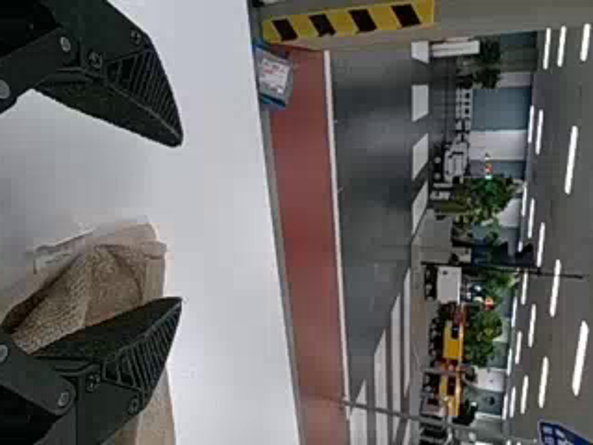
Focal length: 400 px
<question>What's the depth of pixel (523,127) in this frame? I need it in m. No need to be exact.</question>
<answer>Approximately 12.44 metres.</answer>
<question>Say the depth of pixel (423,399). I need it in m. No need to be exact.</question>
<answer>Roughly 7.73 metres from the viewpoint.</answer>
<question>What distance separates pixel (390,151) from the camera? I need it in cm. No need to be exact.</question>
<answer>Somewhere near 482 centimetres.</answer>
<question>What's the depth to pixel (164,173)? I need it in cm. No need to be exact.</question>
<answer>Somewhere near 29 centimetres.</answer>
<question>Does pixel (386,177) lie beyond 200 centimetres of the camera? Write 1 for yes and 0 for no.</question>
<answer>1</answer>
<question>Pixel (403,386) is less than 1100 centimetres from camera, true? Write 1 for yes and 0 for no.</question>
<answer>1</answer>
